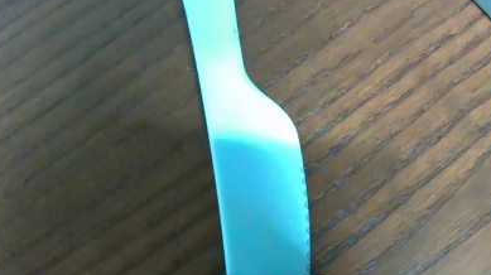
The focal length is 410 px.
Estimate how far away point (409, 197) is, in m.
0.10
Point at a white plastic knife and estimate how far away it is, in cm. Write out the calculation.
Location: (258, 162)
Opposite edges: (212, 156), (298, 142)
Span in pixels = √((298 − 212)² + (156 − 142)²) = 87 px
Physical span ≈ 2.2 cm
Distance from the camera = focal length × physical span / span in pixels = 410 × 2.2 / 87 = 10.4 cm
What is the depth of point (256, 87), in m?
0.11
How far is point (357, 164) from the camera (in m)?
0.11
